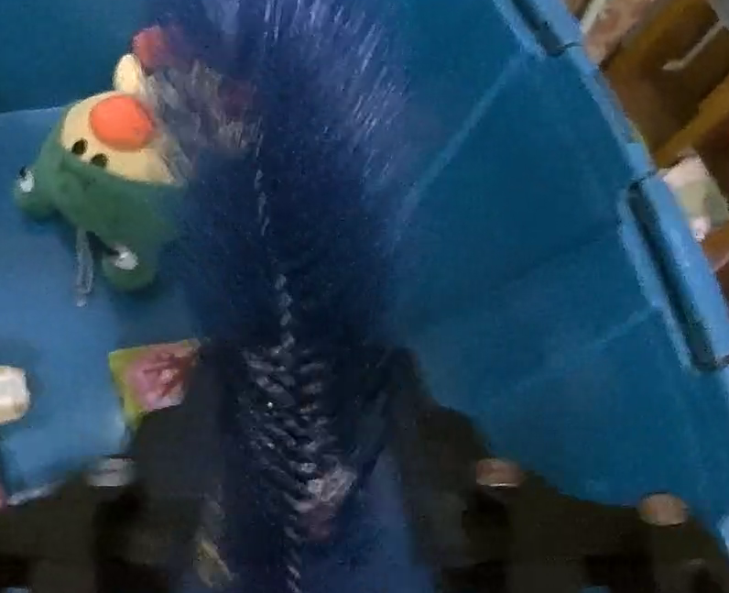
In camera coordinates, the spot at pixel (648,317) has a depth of 164 mm.
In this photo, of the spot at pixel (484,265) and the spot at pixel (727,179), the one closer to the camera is the spot at pixel (484,265).
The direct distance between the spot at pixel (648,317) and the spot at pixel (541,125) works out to 77 mm.
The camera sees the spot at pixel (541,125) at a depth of 190 mm.
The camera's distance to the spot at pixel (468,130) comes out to 222 mm.
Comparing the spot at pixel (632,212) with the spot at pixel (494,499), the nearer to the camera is the spot at pixel (494,499).
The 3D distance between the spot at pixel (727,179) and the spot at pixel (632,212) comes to 2749 mm.
